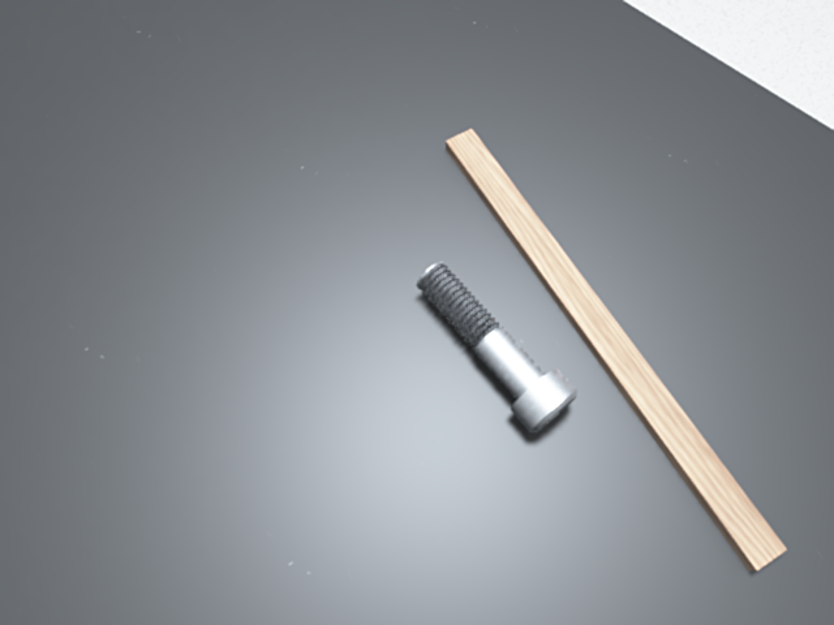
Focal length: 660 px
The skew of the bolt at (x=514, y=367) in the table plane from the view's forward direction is 40 degrees.
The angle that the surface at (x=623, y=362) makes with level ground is 0 degrees.
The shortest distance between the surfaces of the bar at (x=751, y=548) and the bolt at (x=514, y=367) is 3 cm.
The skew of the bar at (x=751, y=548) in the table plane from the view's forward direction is 31 degrees.
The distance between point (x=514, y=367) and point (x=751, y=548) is 14 cm.
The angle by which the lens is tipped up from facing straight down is 23 degrees.
